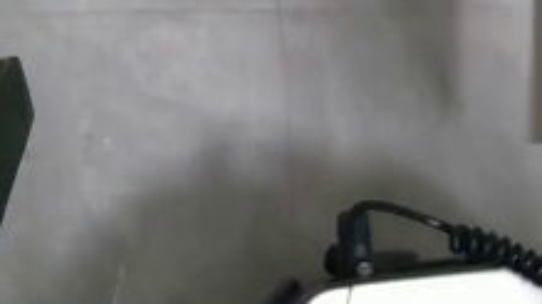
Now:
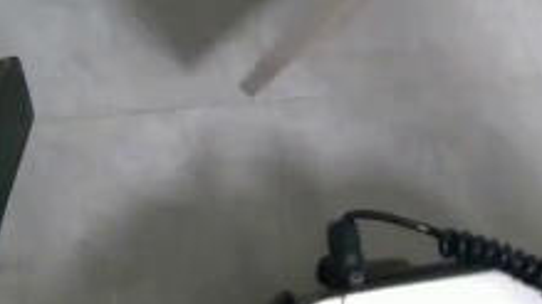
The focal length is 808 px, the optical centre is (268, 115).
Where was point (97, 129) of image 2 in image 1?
[109, 27]
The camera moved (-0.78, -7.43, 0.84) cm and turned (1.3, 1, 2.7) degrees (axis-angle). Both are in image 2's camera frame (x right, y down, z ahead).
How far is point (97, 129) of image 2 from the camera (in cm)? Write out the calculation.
Match in image 1: (109, 27)
Lens distortion: small
Without the rotation = (109, 27) rotated by (-1.3, -1, -2.7) degrees = (91, 53)
Disparity in y = 53 − 129 = -76 px
Pixels from centre = 53 − 115 = -62 px
Depth = (focal length × move down − pixels from centre × move ahead) / disparity = (808 × (-7.43) − (-62) × 0.84) / (-76) = (-6003.44 − (-52.08)) / (-76) = -5951.36 / (-76) = 78.3 cm
